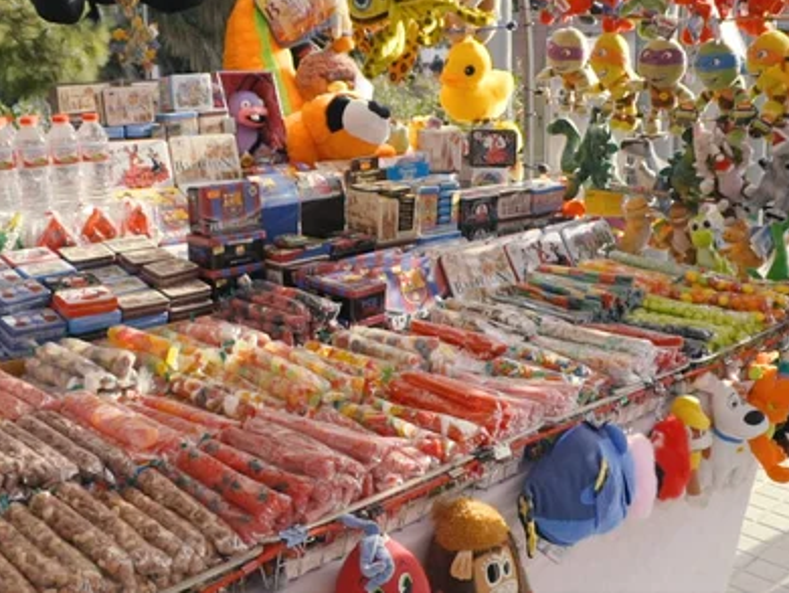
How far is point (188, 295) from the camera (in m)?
3.04
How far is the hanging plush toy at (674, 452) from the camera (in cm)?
269.9
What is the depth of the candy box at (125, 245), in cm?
344.7
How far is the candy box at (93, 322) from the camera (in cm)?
282.6
